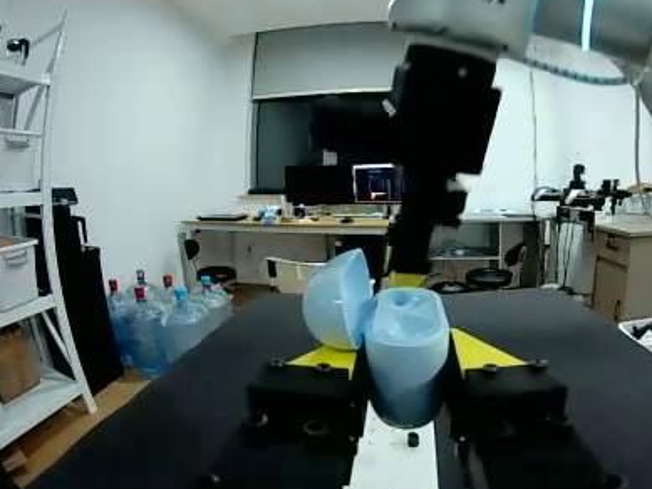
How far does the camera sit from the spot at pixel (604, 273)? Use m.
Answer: 1.54
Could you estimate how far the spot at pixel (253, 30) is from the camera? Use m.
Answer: 2.90
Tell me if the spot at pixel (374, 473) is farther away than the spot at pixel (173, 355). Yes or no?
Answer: no
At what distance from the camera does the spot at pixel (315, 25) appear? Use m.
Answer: 2.89
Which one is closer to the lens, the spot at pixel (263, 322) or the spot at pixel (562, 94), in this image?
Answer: spot at pixel (263, 322)
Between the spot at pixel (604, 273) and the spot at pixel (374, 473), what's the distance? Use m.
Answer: 1.99
